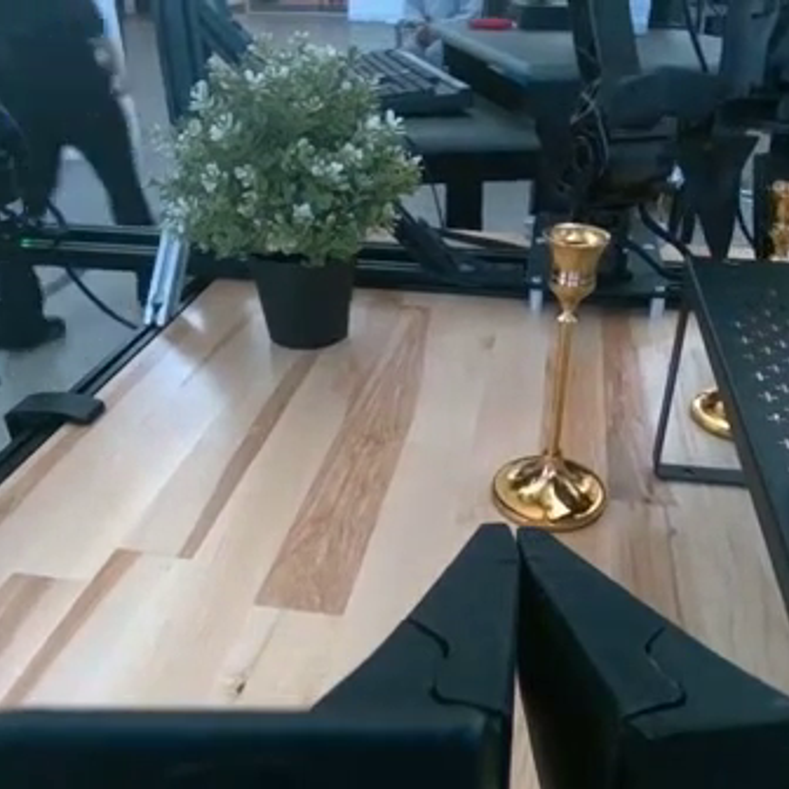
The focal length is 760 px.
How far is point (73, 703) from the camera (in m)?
0.333
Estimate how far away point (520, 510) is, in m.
0.443
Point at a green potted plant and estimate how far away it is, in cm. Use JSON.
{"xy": [287, 184], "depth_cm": 50.5}
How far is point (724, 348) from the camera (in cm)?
32.4
